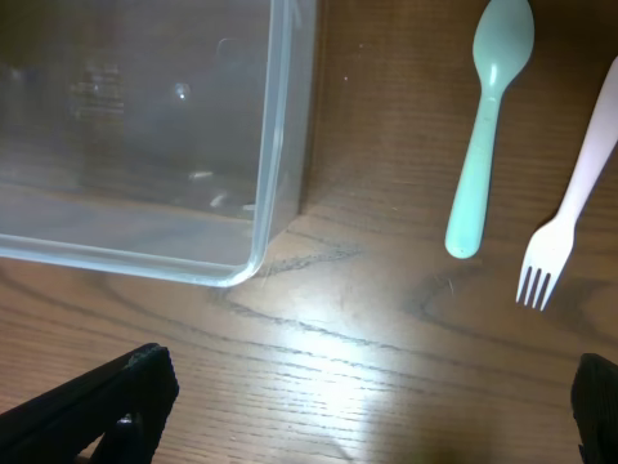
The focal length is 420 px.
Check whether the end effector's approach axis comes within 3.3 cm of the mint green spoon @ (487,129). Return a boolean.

False

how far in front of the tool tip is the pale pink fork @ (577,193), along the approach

16.5 cm.

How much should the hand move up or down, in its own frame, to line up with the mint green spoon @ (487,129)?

Up 2.2 cm.

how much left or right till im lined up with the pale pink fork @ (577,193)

Right 12.5 cm.

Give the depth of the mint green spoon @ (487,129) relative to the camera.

25.2 cm.

